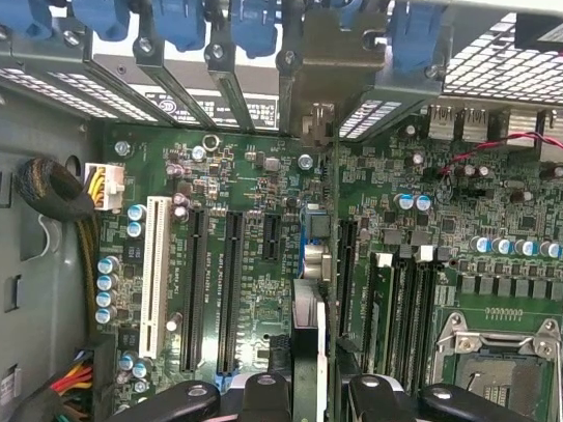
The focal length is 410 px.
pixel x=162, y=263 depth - 8.5 inches
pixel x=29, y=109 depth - 6.7 inches
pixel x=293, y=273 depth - 8.9 inches
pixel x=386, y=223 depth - 8.9 inches
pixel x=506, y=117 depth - 7.9 inches
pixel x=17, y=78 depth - 5.5 inches
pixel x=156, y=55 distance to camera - 4.6 inches
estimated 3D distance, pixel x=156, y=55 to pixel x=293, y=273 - 5.6 inches
